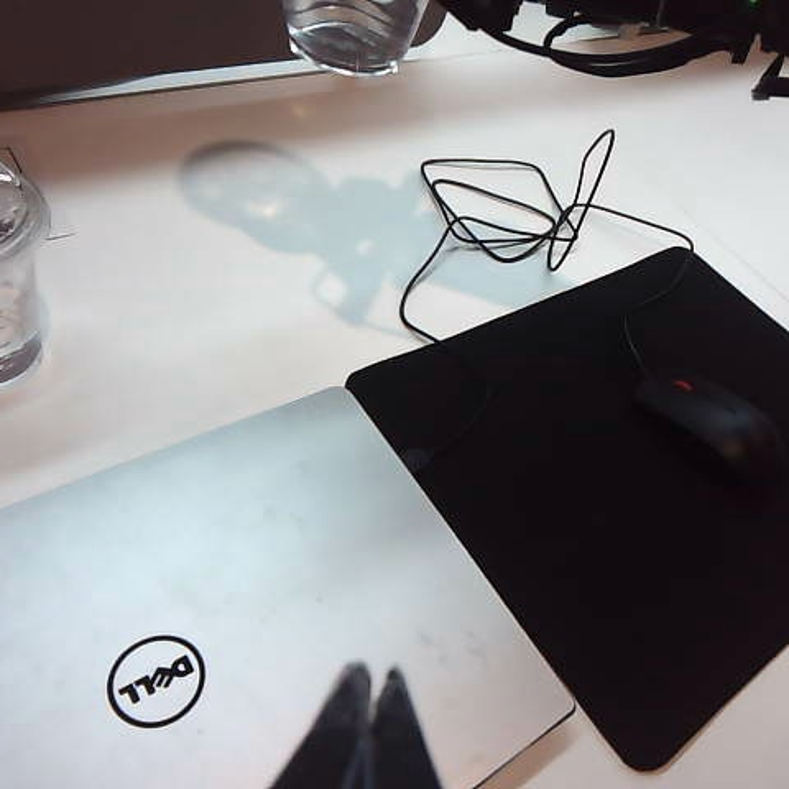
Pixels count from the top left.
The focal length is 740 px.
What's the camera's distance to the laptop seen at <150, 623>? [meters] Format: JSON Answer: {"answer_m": 0.348}
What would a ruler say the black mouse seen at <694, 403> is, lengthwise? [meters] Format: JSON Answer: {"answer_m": 0.102}
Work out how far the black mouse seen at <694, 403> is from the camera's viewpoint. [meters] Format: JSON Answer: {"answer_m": 0.508}
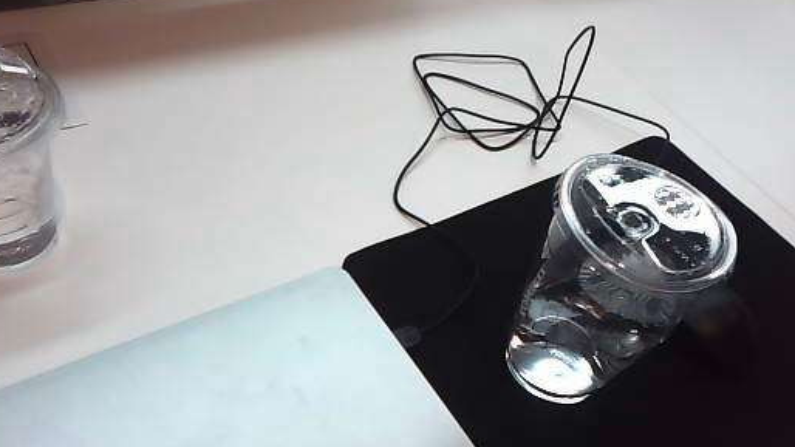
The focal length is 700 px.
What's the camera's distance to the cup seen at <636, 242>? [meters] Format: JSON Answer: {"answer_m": 0.344}
